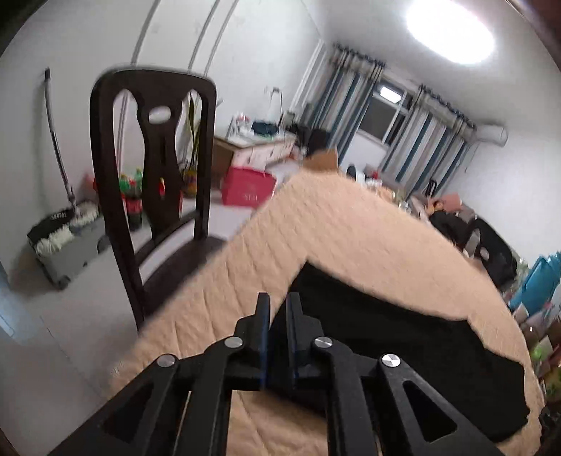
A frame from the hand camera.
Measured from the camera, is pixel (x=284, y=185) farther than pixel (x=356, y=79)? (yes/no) No
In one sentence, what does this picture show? A robot gripper's black fingers reach over a tan quilted surface with a dark garment on it, in a room with a wooden chair and striped curtains.
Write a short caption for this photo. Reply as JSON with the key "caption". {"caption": "Dark clothing laid on a tan quilted surface beside a wooden chair"}
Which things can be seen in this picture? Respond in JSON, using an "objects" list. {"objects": ["dark wooden chair", "tan quilted cloth", "dark clothing", "black gripper fingers", "striped curtains", "window", "ceiling light", "red box"]}
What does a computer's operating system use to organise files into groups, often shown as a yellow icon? Folders
